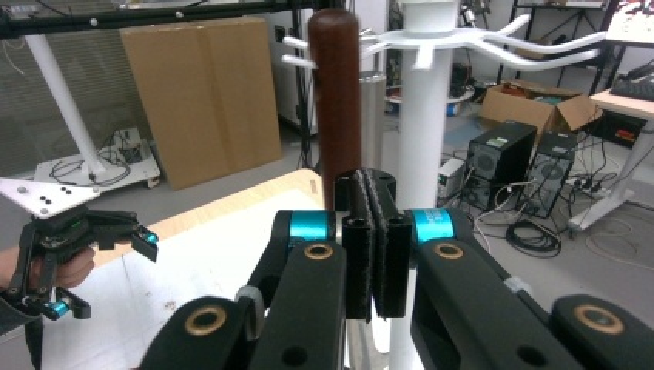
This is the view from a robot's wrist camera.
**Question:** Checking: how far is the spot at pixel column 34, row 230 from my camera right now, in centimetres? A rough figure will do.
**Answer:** Somewhere near 36cm.

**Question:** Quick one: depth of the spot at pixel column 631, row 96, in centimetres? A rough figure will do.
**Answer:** Around 130cm.

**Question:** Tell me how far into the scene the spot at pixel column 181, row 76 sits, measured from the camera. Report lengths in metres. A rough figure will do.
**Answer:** 1.81m from the camera.

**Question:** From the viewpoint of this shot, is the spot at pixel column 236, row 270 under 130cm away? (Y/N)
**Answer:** Y

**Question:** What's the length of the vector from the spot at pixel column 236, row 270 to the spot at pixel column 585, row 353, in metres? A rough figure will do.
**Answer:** Just about 0.59m.

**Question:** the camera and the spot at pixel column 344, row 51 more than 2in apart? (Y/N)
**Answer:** Y

